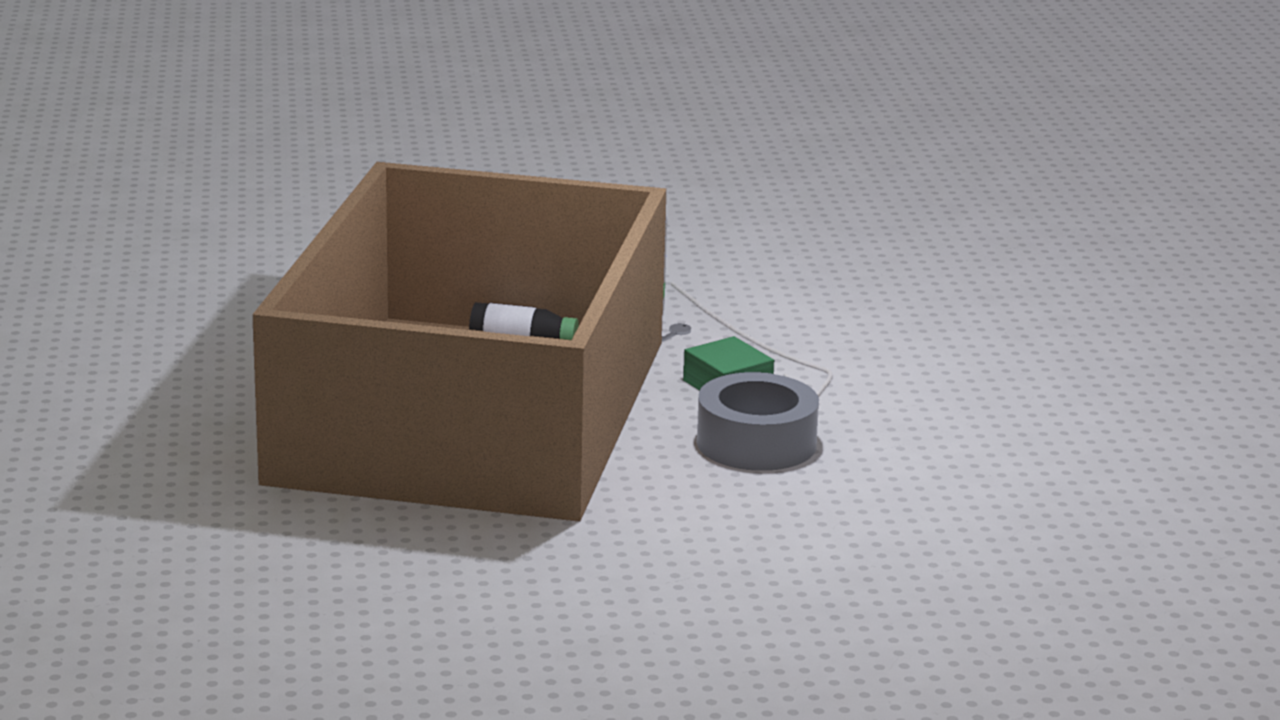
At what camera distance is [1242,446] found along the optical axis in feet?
8.597

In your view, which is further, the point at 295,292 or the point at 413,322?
the point at 413,322

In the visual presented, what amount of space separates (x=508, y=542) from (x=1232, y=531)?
650 millimetres

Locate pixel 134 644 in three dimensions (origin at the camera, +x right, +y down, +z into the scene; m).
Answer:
(-0.412, 0.232, 2.233)

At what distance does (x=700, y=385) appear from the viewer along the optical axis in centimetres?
269.7

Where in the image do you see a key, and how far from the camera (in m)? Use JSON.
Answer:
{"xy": [677, 330], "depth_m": 2.827}

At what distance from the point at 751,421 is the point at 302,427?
413 mm

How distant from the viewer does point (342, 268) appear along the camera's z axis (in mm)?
2647

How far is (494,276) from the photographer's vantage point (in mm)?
2794

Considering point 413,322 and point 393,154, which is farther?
point 393,154

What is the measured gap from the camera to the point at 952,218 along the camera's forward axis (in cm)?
314.4

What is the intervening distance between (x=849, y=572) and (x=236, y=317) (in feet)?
2.596

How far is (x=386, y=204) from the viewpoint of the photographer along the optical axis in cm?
278.4

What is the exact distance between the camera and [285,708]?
2.150 meters

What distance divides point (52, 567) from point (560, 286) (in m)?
0.659

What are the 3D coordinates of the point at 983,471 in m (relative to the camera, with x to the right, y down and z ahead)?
(0.321, 0.104, 2.558)

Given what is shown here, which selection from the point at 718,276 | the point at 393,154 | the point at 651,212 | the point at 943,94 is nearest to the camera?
the point at 651,212

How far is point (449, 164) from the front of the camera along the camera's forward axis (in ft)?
10.703
